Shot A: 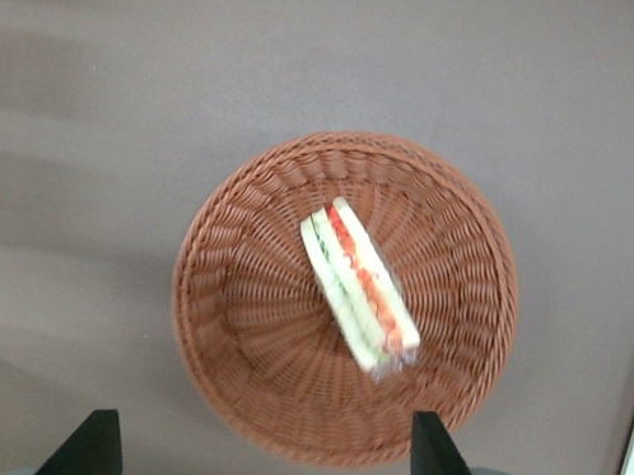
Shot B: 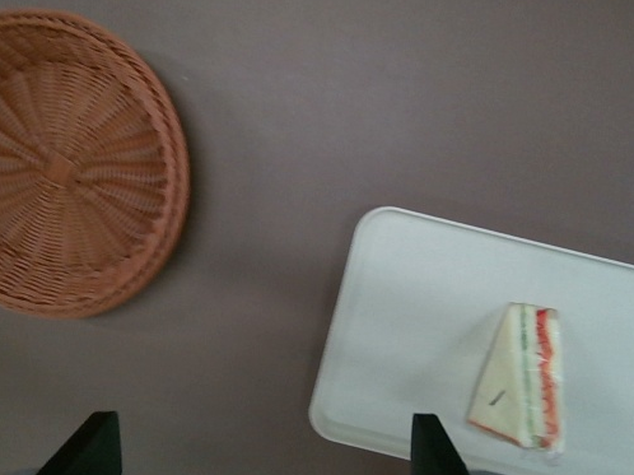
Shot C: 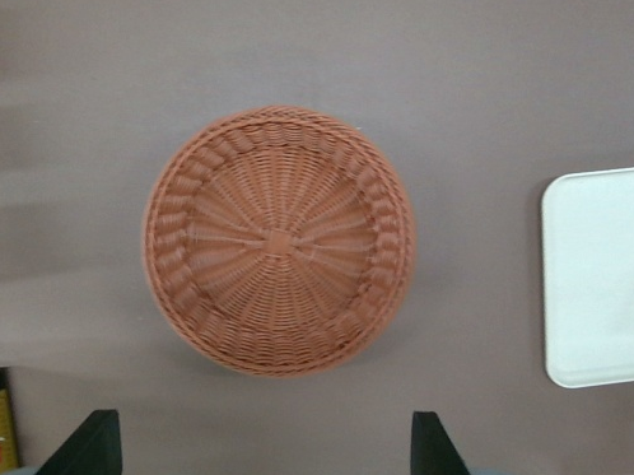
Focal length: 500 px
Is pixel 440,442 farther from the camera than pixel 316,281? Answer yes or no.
No.
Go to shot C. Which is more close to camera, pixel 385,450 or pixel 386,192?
Pixel 385,450 and pixel 386,192 differ in depth, and the closer of them is pixel 386,192.
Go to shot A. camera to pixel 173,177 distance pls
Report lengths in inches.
Seen from the camera, pixel 173,177 lies at a depth of 18.1 in.
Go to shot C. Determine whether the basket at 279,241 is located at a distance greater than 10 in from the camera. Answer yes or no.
Yes.
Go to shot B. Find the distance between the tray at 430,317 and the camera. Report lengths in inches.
The camera is separated from the tray at 430,317 by 20.6 in.
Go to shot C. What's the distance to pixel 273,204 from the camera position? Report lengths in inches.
The estimated depth of pixel 273,204 from the camera is 22.3 in.
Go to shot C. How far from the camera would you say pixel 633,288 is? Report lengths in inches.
The distance between the camera and pixel 633,288 comes out to 24.0 in.
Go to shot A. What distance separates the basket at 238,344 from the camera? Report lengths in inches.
The camera depth at the basket at 238,344 is 18.2 in.
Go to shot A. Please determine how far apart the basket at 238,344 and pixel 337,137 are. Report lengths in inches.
The distance separating the basket at 238,344 and pixel 337,137 is roughly 8.3 in.
